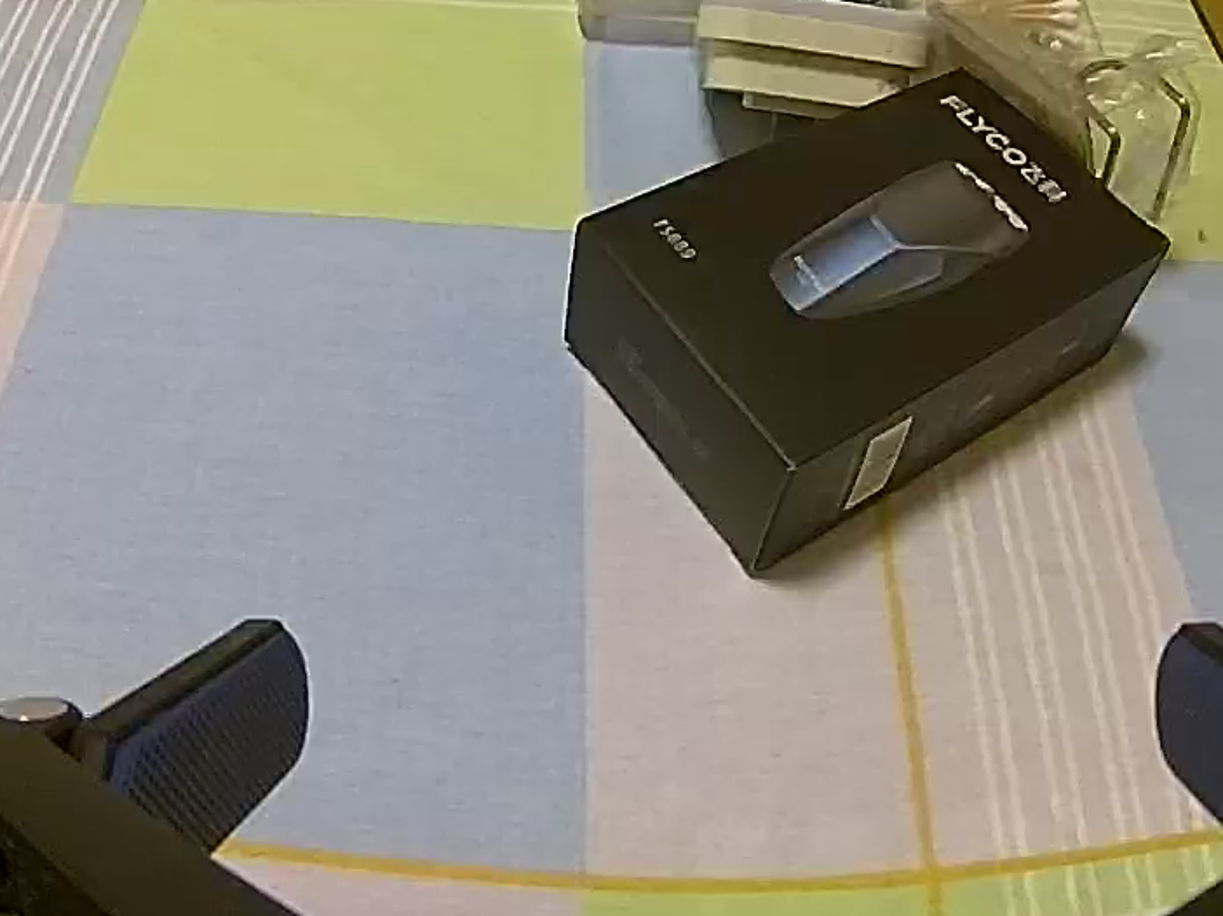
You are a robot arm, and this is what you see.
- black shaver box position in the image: x=859, y=323
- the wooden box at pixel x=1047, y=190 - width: Not found.
